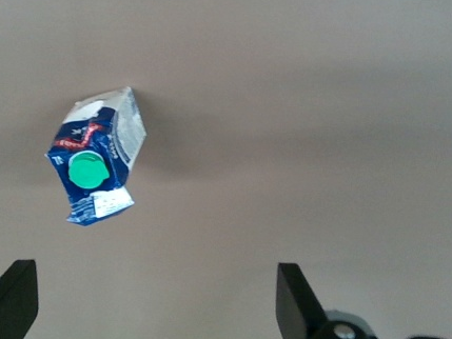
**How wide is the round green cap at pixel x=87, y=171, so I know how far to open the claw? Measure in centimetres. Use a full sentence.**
Measured across, the round green cap at pixel x=87, y=171 comes to 3.5 centimetres.

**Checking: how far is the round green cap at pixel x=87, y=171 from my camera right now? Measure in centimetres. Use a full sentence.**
From the lens, the round green cap at pixel x=87, y=171 is about 35.8 centimetres away.

